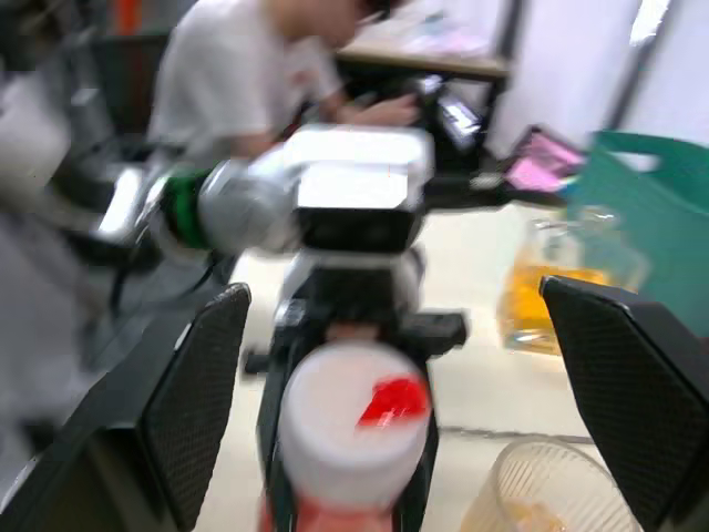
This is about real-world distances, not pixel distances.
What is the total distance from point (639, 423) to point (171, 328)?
7.8 centimetres

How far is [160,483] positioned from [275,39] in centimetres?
101.5

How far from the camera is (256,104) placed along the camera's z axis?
0.893 metres

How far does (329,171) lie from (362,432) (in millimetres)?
82

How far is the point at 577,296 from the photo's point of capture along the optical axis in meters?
0.088

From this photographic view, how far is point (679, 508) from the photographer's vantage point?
0.063 m

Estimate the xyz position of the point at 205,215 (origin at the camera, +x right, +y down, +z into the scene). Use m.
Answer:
(-0.092, -0.028, 0.267)

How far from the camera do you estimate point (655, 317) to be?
2.79 inches

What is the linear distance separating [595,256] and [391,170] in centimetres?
30.9

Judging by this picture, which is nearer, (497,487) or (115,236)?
(497,487)

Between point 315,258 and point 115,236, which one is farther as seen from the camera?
point 115,236

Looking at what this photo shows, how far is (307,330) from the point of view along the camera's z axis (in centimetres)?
16.0

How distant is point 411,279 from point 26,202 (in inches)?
9.60

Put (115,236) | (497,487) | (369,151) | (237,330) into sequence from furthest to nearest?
(115,236), (497,487), (369,151), (237,330)

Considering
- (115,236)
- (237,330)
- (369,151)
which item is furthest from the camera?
(115,236)

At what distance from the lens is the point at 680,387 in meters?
0.060

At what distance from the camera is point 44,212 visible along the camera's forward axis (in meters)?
0.274

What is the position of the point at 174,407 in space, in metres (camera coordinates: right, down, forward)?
(-0.027, 0.022, 0.064)

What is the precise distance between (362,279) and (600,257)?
296mm

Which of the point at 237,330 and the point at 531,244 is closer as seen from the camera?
the point at 237,330

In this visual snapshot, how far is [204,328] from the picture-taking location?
7.7 centimetres

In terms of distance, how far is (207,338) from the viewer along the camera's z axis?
77 mm

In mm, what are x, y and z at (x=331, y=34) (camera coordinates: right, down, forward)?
(-54, -505, 970)
